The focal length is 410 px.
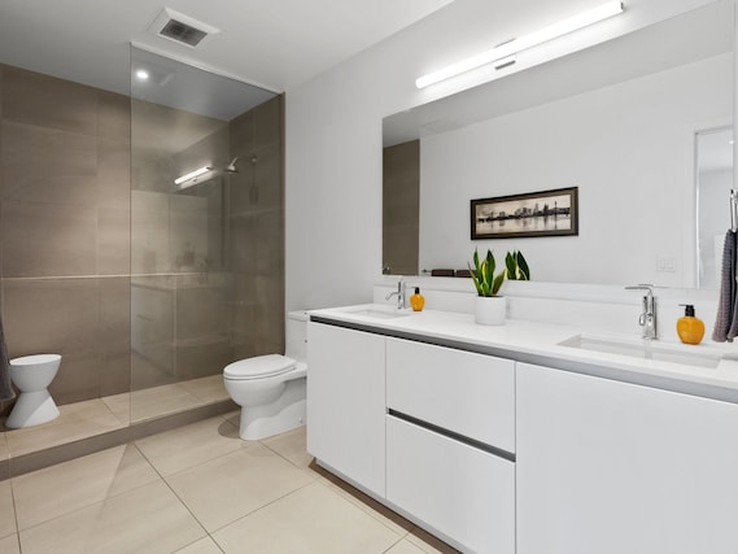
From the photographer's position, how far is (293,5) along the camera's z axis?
2175 millimetres

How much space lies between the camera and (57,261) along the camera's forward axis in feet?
9.24

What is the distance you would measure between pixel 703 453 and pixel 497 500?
62cm

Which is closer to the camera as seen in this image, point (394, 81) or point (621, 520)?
point (621, 520)

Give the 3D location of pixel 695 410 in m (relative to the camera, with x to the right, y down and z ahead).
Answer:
(0.81, 0.33, 1.05)

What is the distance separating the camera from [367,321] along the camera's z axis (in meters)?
1.86

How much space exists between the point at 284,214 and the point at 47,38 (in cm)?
178

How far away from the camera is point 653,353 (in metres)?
1.43

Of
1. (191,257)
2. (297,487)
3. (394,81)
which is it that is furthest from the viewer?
(191,257)

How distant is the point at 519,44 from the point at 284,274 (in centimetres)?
219

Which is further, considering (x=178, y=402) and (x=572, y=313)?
(x=178, y=402)

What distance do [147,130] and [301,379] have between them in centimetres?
190

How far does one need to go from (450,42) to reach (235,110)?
169 cm

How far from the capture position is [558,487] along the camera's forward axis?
1.27 metres

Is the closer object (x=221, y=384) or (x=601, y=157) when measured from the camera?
(x=601, y=157)

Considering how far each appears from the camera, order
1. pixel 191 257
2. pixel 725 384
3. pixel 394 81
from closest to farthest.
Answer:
pixel 725 384 → pixel 394 81 → pixel 191 257

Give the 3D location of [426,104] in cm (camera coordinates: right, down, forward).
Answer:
(31, -95, 226)

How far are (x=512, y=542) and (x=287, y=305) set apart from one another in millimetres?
2284

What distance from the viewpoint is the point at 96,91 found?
2975 mm

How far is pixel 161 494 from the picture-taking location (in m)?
1.91

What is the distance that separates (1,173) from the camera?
102 inches

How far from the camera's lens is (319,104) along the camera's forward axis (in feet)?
9.57

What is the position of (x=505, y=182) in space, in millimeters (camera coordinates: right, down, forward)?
(639, -447, 1962)
